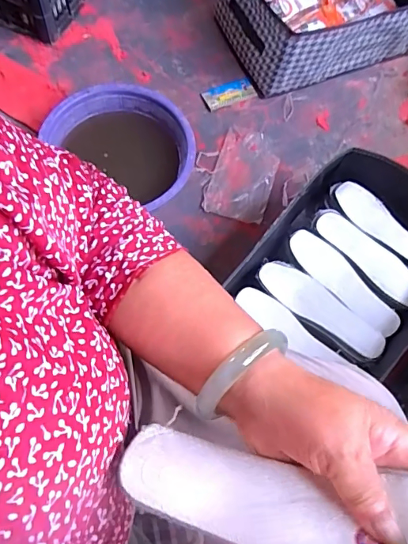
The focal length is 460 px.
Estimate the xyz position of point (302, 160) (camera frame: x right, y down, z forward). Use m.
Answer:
(0.219, -0.253, 1.046)

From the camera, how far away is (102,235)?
12.79 inches

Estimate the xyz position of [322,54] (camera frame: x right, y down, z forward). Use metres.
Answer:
(0.247, -0.461, 0.982)

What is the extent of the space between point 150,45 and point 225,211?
48.8 centimetres

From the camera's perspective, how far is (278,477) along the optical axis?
0.910 feet

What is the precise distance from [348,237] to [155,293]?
2.031ft

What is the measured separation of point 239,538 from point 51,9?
1187 mm

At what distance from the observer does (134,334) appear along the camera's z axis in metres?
0.322

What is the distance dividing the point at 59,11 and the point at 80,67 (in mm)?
157

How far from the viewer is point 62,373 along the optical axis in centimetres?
24.9

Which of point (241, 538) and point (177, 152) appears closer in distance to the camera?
point (241, 538)

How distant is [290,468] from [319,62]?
0.944m

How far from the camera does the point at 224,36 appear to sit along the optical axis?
1.123 meters

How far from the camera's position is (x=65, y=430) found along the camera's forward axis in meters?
0.243

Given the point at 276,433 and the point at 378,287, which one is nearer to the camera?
the point at 276,433

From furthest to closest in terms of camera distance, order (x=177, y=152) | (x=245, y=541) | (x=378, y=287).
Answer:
(x=177, y=152) > (x=378, y=287) > (x=245, y=541)

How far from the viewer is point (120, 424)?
296 mm

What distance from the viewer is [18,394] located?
220 millimetres

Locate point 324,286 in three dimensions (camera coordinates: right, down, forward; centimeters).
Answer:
(20.5, 2.5, 80.2)

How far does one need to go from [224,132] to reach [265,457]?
2.836 feet

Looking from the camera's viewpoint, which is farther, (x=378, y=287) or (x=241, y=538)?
(x=378, y=287)

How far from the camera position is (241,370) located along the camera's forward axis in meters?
0.281

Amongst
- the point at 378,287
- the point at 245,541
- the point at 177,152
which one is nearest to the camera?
the point at 245,541
